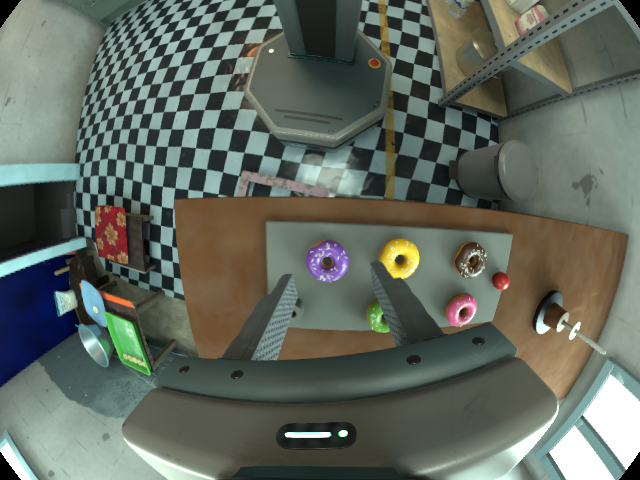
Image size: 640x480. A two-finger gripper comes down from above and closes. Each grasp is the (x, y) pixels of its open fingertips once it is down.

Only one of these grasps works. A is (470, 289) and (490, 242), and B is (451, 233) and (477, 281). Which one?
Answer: B

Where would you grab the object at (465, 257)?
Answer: [[454, 281], [477, 234]]

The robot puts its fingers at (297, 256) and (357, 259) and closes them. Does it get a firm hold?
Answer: Yes

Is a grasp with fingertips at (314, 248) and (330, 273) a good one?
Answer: No

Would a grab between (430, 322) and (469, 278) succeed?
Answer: No

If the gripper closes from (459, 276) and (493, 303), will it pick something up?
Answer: No

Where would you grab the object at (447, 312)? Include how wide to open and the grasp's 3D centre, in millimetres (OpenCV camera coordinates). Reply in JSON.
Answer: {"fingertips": [[441, 324], [474, 288]], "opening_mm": 68, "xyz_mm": [188, 91, 267]}

